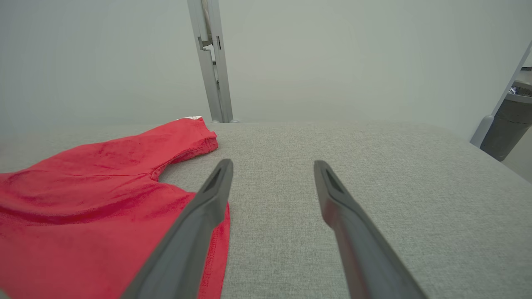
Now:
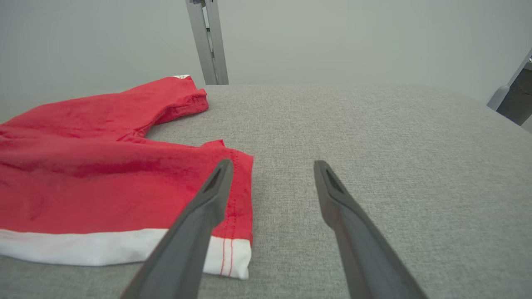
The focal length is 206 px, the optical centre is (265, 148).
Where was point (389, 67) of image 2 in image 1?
[379, 102]
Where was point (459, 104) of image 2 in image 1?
[437, 140]
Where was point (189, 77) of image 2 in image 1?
[201, 118]
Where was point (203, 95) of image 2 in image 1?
[214, 137]
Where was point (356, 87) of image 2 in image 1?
[346, 126]
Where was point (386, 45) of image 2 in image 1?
[375, 83]
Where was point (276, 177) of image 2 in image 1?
[277, 210]
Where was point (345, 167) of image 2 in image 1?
hidden
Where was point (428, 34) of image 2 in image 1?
[412, 73]
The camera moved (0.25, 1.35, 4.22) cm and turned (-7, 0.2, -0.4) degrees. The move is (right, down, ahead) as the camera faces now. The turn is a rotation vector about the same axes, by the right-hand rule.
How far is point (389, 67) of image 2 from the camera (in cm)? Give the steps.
Same point in image 1: (379, 102)
Lens distortion: small
Corrected for the turn = (379, 102) rotated by (7, -0.2, 0.4) degrees = (383, 76)
Shift in y = 76 − 67 = 9 px, too small to triangulate
Depth ≈ 62.0 cm
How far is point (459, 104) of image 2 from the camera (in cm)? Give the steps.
Same point in image 1: (437, 140)
Lens distortion: too large to triangulate
Depth ≈ 30.3 cm
